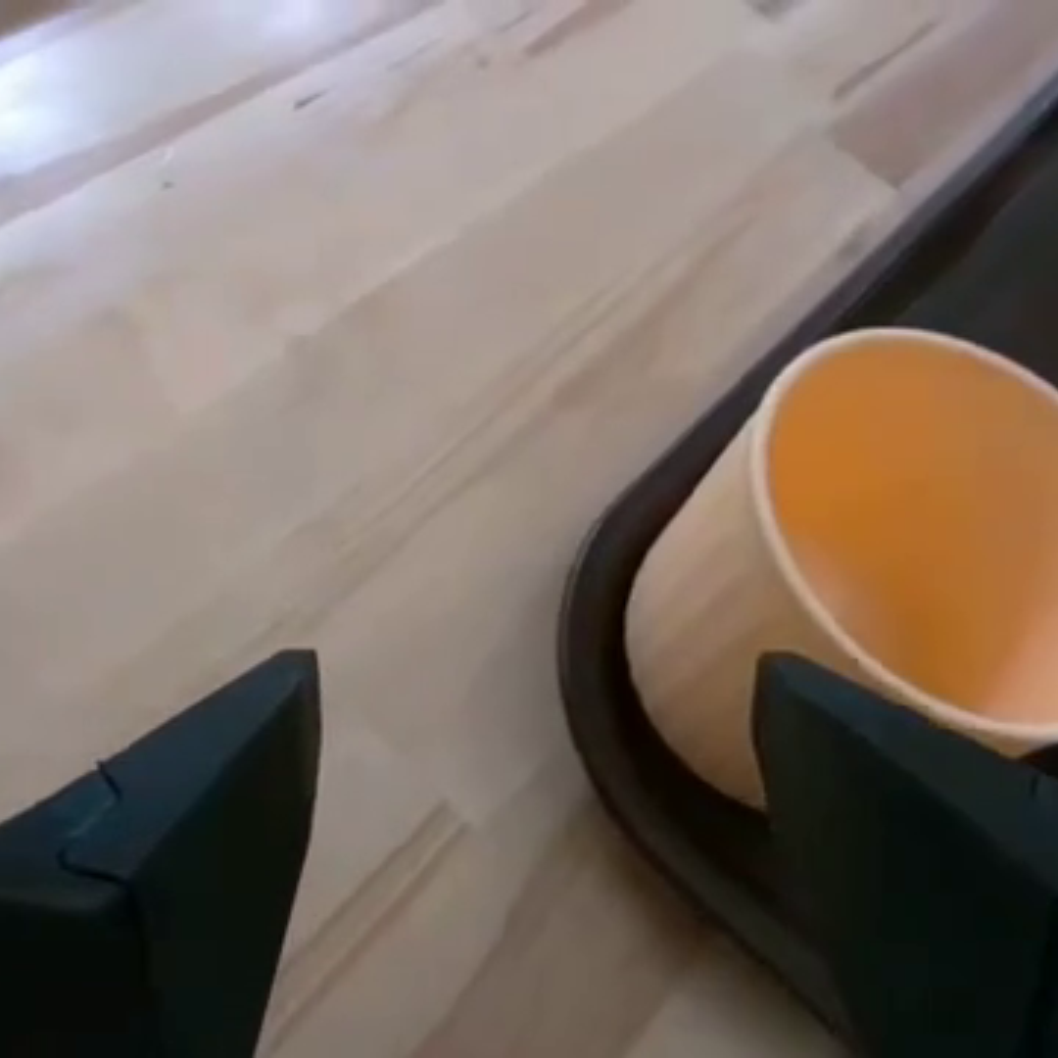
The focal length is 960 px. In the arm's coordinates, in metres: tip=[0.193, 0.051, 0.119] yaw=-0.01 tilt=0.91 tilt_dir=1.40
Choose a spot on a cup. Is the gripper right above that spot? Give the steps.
Cup: at (912, 539)
Spot straight below the gripper: (401, 906)
Error right in the image ~ 0.117 m
Error up in the image ~ 0.081 m
Image right, in the arm's axes = (cos(yaw), sin(yaw)) = (cos(-0.01), sin(-0.01)) = (1.000, -0.010)
Image up, in the arm's axes = (-sin(yaw), cos(yaw)) = (0.010, 1.000)
Move = error right * image right + error up * image up = 0.117 * (1.000, -0.010) + 0.081 * (0.010, 1.000) = (0.118, 0.080) m
Goal = tip + move = (0.193, 0.051) + (0.118, 0.080) = (0.311, 0.131) m
Length of the move = sqrt(0.118**2 + 0.080**2) = 0.143 m
Lined up (within 0.02 m)? 0.143 >= 0.02, so no
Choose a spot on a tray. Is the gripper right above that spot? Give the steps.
Tray: at (977, 274)
Spot straight below the gripper: (401, 906)
Error right in the image ~ 0.201 m
Error up in the image ~ 0.220 m
Image right, in the arm's axes = (cos(yaw), sin(yaw)) = (cos(-0.01), sin(-0.01)) = (1.000, -0.010)
Image up, in the arm's axes = (-sin(yaw), cos(yaw)) = (0.010, 1.000)
Move = error right * image right + error up * image up = 0.201 * (1.000, -0.010) + 0.220 * (0.010, 1.000) = (0.203, 0.218) m
Goal = tip + move = (0.193, 0.051) + (0.203, 0.218) = (0.396, 0.269) m
Length of the move = sqrt(0.203**2 + 0.218**2) = 0.298 m
Lined up (within 0.02 m)? 0.298 >= 0.02, so no
